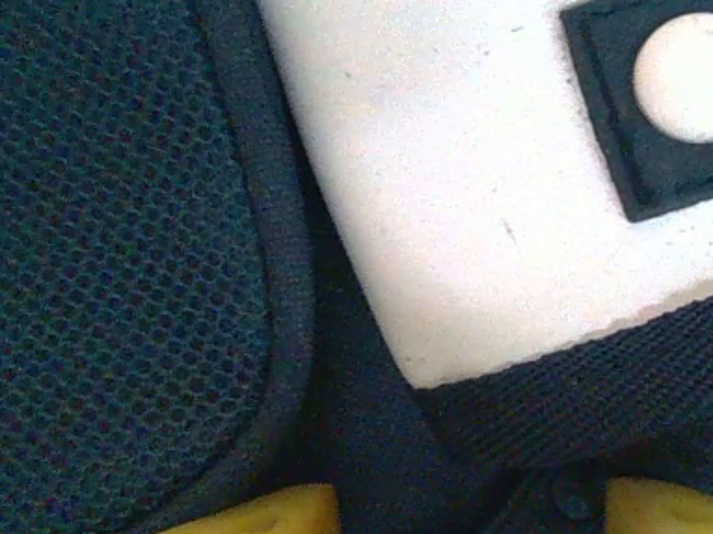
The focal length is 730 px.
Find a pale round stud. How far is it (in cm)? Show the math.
Position in the image: (700, 77)
Edge pixels: (700, 13), (700, 142)
Size in pixels = 142 - 13 = 129 px
Physical size ~ 1.4 cm
Depth = focal length * physical size / size in pixels = 730 * 1.4 / 129 = 7.9 cm
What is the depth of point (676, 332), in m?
0.083
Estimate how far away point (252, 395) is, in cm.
8.1
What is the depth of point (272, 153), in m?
0.082
